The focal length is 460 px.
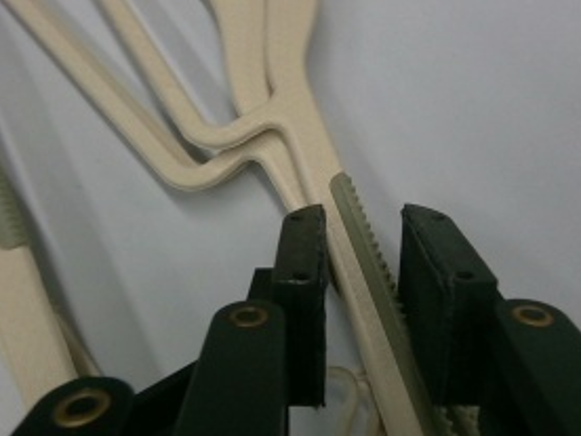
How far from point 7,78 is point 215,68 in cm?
6.9

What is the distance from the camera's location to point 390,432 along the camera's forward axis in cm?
8.1

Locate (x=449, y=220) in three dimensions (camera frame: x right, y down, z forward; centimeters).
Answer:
(3.1, 0.0, 8.7)

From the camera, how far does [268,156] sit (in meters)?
0.11

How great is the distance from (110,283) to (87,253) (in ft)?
0.04

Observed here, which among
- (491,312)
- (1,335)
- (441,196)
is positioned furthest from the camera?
(441,196)

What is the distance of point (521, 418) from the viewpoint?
0.06m

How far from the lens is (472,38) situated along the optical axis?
14.1 centimetres

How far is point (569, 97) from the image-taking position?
12.9 cm

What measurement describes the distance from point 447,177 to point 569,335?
0.07 metres

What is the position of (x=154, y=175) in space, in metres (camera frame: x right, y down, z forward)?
(-0.039, -0.012, 0.136)

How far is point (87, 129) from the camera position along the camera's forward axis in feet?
0.47

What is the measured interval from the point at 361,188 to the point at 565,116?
0.210 feet

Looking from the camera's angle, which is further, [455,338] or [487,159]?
[487,159]

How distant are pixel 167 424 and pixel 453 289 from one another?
46 mm

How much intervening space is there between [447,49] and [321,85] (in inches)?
1.64

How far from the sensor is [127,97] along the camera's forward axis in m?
0.14

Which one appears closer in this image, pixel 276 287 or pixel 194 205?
pixel 276 287

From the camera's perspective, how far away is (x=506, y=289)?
11.2 cm

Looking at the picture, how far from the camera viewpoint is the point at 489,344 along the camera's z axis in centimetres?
6.9

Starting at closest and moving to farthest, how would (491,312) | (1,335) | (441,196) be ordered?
(491,312)
(1,335)
(441,196)

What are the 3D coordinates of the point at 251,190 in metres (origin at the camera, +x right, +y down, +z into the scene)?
(-0.010, -0.008, 0.128)
